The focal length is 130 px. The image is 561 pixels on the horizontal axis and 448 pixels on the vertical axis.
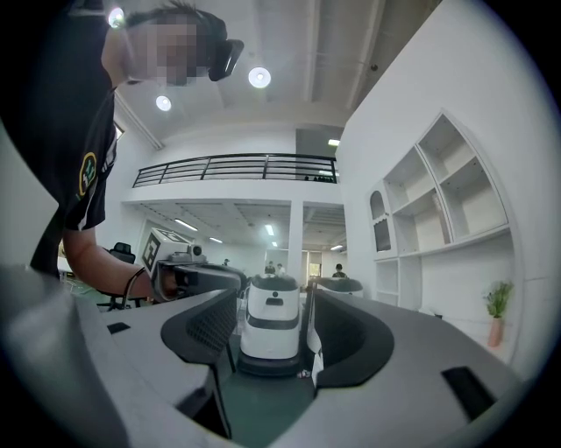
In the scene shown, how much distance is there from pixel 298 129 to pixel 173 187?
3690 millimetres

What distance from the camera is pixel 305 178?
2757mm

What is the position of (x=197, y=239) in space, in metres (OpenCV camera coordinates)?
(-4.182, 0.717, 6.150)

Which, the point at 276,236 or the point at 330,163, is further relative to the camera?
the point at 276,236

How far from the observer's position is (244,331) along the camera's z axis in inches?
44.38

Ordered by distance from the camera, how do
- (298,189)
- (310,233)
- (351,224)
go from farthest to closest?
(310,233) → (298,189) → (351,224)

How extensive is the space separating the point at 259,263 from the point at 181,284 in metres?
6.020

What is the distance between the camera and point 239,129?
11.133 ft

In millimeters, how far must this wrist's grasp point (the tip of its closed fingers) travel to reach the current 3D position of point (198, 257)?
189

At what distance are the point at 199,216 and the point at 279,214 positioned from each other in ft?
8.855

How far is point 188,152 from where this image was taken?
3.223 meters

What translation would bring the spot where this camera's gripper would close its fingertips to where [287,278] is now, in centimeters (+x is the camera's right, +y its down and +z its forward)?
(8.9, 51.7, 124.7)

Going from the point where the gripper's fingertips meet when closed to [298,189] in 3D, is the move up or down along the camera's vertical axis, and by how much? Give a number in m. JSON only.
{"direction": "up", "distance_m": 0.714}

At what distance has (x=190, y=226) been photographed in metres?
4.543

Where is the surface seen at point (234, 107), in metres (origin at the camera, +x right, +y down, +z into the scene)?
(-1.428, -3.771, 3.267)

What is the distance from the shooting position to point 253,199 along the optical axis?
7.832ft

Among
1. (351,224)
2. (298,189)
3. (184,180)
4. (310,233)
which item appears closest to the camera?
(351,224)

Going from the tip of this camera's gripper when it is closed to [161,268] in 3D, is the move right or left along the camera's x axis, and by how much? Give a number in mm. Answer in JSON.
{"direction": "left", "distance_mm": 174}

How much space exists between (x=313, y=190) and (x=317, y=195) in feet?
0.424

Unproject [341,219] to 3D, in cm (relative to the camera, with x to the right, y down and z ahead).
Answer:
(158.1, -15.7, 319.5)

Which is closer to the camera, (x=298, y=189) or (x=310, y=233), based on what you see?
(x=298, y=189)

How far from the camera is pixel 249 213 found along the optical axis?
3.530 meters

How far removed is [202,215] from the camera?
154.68 inches

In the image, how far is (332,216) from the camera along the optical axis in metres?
3.112

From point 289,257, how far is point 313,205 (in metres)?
1.065

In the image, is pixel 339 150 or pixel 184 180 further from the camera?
pixel 184 180

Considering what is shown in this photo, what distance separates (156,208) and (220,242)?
3.199 m
